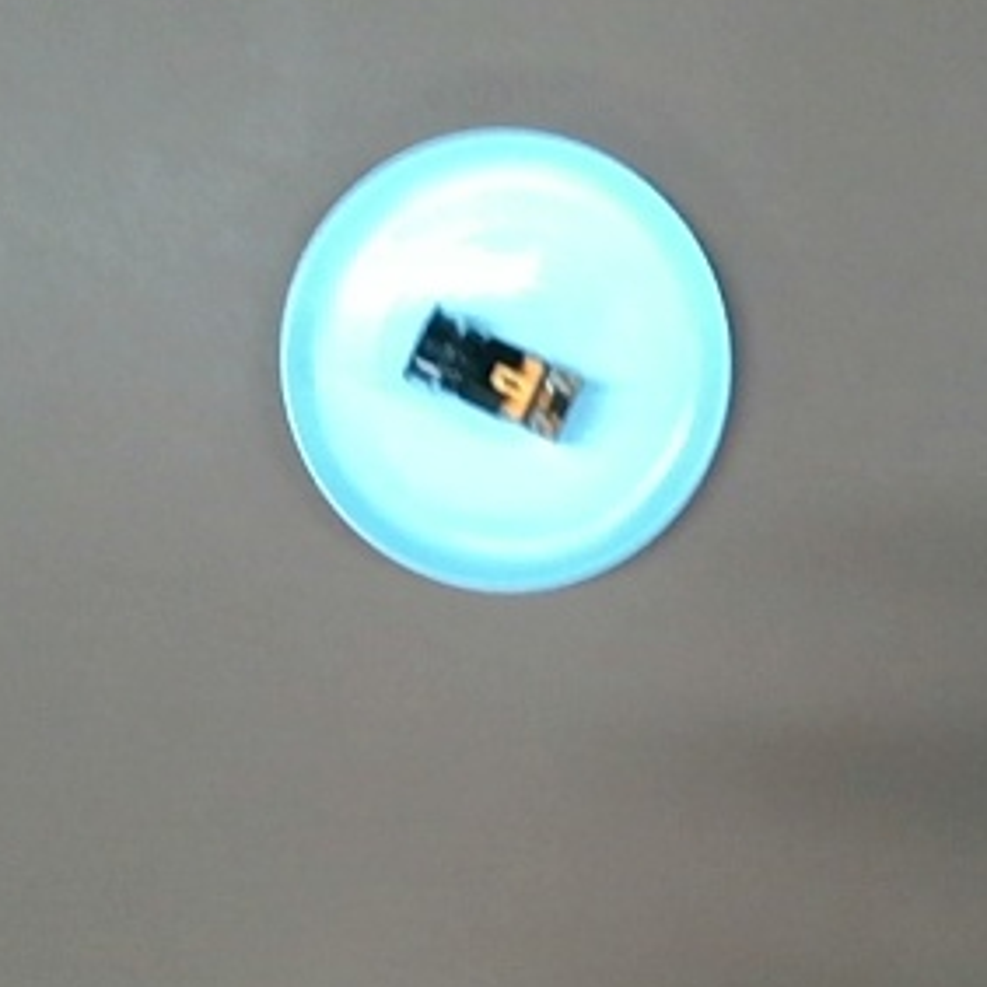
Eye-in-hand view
To fit around the light blue plate, the fingers should spread 185 millimeters.
